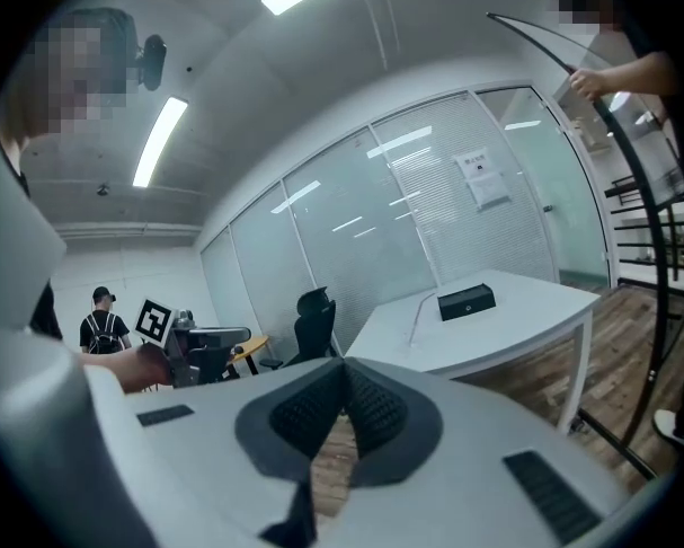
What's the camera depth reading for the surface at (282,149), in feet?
5.6
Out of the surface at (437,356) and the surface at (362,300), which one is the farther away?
surface at (362,300)
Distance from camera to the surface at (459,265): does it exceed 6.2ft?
no
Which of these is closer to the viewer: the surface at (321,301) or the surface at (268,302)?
surface at (321,301)
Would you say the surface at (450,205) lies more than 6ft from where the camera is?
no
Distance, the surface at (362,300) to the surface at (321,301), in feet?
1.4
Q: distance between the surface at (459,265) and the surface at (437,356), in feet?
3.4
